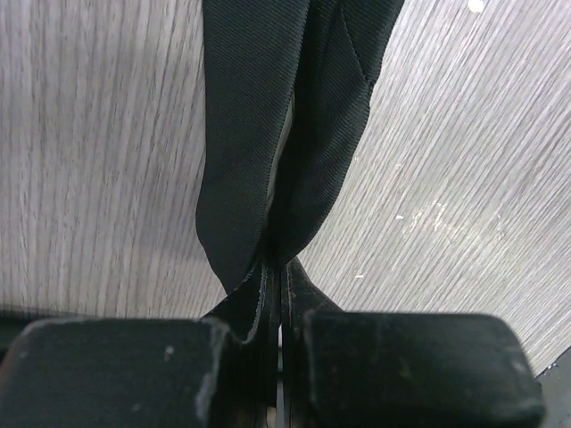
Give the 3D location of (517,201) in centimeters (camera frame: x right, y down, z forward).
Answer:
(10.5, -0.6, 15.8)

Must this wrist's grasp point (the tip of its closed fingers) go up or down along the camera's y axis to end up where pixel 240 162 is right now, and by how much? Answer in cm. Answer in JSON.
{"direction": "up", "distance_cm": 3.7}

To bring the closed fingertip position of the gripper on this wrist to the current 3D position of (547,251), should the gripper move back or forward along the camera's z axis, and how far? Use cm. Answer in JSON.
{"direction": "forward", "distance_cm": 3.0}

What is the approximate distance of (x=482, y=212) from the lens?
15.8cm

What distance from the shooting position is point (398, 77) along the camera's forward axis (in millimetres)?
120

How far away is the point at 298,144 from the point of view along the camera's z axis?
12.8cm

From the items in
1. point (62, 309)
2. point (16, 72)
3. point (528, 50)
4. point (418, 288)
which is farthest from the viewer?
point (418, 288)

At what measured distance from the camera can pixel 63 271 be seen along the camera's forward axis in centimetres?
14.0

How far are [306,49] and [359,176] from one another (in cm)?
5.1

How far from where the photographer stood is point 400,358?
3.2cm

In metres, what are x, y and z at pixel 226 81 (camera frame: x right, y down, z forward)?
(-0.019, -0.043, 0.112)

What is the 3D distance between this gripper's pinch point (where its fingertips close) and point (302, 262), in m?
0.013

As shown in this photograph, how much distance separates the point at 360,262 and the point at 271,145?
0.073 metres

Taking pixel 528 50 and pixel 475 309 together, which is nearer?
pixel 528 50

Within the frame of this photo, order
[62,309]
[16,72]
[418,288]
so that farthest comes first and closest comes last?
[418,288] > [62,309] > [16,72]

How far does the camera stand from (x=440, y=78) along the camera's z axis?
0.123m

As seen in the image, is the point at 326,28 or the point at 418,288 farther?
the point at 418,288

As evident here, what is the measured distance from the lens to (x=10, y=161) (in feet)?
0.377

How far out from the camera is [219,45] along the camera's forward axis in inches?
4.21

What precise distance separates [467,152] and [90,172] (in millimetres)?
143

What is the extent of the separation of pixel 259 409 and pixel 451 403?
5.2cm

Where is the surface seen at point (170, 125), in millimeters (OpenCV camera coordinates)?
(-39, -30, 117)

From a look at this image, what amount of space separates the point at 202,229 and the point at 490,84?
0.121 meters

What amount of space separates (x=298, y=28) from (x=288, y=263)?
7.7 centimetres

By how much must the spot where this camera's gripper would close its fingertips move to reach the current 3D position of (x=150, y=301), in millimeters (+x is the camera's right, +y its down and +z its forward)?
(-57, 20, 6)

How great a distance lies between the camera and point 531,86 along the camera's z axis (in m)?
0.130

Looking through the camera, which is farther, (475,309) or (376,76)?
(475,309)
